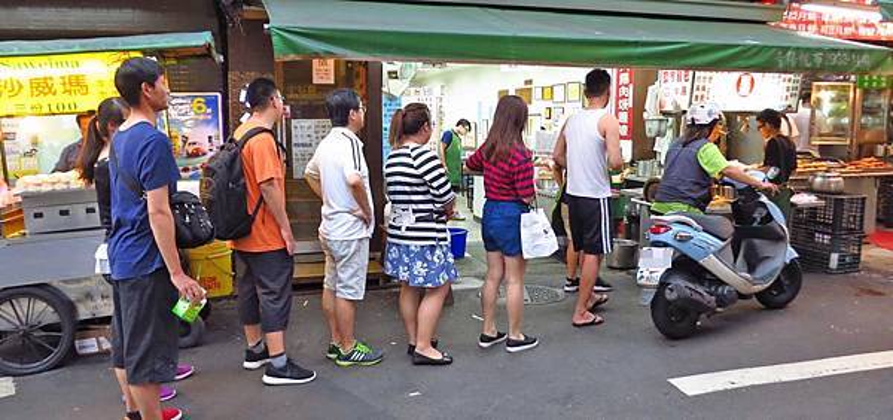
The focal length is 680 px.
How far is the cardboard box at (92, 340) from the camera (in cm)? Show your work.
Opposite edges: (74, 342), (110, 342)
Real span ≈ 26.0 cm
Span in pixels = 110 − 74 = 36 px
Distance = focal length × real span / span in pixels = 680 × 26.0 / 36 = 491.1 cm
